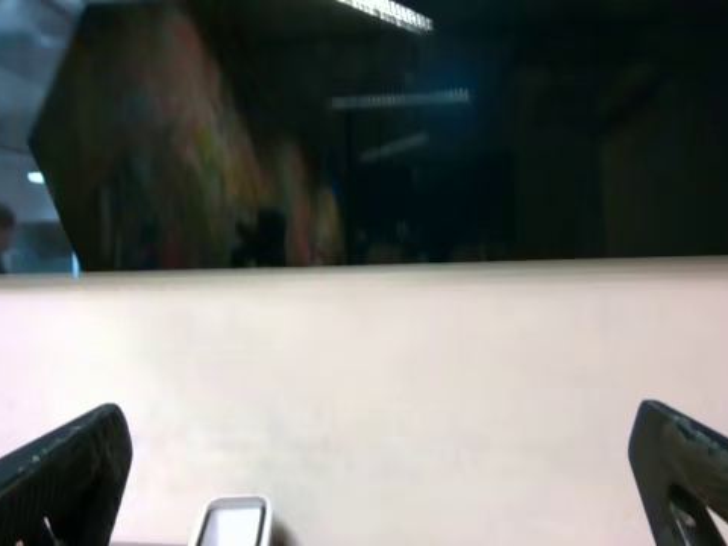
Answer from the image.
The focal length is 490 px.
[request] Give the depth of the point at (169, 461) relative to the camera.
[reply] 27.2 inches
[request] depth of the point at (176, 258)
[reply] 28.5 inches
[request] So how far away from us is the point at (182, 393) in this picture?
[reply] 27.2 inches
